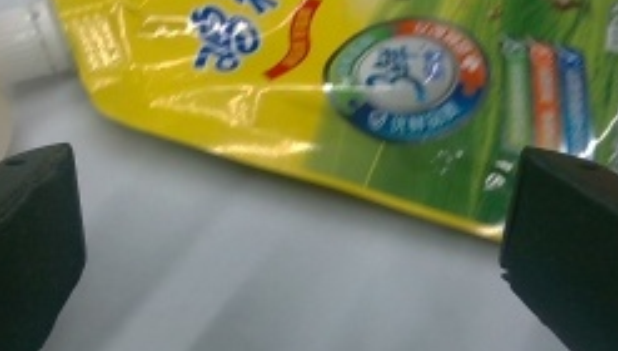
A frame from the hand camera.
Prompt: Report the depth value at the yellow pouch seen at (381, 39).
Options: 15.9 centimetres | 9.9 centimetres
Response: 15.9 centimetres

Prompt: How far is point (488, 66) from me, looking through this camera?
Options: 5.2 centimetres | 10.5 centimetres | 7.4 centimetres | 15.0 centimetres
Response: 15.0 centimetres

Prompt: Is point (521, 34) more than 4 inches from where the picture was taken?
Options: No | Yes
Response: Yes

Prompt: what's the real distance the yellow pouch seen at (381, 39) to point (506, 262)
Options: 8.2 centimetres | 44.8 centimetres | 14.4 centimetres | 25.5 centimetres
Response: 8.2 centimetres

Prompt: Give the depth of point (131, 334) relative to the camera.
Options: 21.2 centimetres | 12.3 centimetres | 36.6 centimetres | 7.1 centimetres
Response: 12.3 centimetres

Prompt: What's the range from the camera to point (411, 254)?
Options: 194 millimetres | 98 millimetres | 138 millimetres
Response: 138 millimetres

